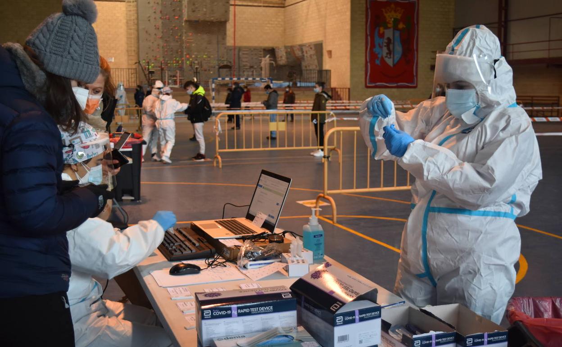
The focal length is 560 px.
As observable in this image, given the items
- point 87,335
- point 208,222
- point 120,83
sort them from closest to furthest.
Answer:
point 87,335 → point 208,222 → point 120,83

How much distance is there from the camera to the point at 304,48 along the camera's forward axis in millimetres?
30516

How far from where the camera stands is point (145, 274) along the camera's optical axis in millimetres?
2830

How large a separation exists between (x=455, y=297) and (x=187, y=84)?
37.0ft

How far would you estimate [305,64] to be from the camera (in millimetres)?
30984

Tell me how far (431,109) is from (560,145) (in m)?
13.3

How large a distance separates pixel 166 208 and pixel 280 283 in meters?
5.19

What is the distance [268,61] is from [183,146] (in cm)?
1623

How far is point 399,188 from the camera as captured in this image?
7727mm

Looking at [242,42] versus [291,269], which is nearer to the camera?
[291,269]

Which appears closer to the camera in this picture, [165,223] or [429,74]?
[165,223]

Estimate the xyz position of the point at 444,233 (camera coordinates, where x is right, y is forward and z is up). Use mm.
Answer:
(783, 2688, -285)

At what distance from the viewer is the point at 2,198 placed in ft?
5.86

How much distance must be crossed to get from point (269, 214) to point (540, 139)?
1498 centimetres

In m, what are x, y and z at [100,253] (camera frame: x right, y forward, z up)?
(-0.75, 2.34, -0.33)

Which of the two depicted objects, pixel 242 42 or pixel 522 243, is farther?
pixel 242 42

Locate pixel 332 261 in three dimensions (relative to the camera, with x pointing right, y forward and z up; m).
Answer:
(0.27, 3.02, -0.47)

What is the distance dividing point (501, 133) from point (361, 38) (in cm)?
2594

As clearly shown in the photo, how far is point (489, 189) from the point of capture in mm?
2449

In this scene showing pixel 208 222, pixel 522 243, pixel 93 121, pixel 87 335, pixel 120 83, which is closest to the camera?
pixel 87 335

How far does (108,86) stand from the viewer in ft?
10.7

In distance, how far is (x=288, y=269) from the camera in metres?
2.76

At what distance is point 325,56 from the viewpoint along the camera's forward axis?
29703mm
